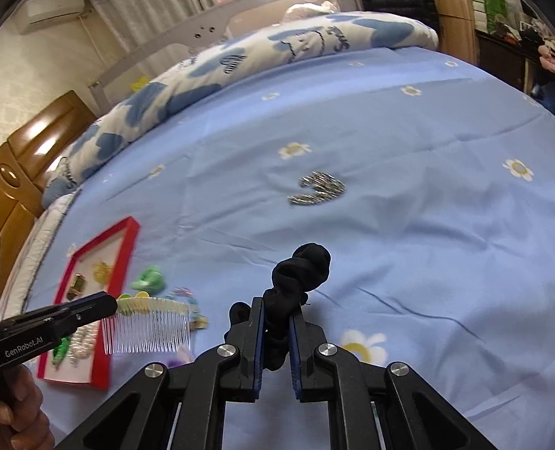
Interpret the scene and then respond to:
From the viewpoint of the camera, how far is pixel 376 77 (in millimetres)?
478

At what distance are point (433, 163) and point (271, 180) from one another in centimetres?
21.1

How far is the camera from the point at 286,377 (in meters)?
0.144

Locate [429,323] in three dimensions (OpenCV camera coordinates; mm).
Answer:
(103, 64, 126)

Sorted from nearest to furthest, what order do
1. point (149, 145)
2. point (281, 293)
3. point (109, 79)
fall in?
point (281, 293) → point (149, 145) → point (109, 79)

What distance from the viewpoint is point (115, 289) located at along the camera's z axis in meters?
0.255

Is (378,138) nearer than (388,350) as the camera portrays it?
No

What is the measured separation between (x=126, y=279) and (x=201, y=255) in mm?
134

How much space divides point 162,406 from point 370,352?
135mm

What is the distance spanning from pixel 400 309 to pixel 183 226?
0.283m

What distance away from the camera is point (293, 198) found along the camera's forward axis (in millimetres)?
277

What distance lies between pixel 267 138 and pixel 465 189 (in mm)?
319

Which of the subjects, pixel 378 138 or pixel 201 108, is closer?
pixel 378 138

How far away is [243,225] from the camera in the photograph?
0.273 metres

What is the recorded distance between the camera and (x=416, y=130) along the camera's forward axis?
11.54 inches

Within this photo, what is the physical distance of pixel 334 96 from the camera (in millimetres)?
447

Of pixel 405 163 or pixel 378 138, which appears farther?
pixel 378 138

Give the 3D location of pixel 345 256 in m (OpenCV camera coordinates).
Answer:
(0.059, 0.027, 0.199)

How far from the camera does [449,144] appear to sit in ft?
0.821

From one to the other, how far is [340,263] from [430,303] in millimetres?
84

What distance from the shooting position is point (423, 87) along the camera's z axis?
38.7cm

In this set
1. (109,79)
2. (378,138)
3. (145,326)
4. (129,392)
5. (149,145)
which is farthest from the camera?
(109,79)

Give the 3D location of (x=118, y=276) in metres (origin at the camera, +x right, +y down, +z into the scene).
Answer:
(-0.222, 0.067, 0.272)
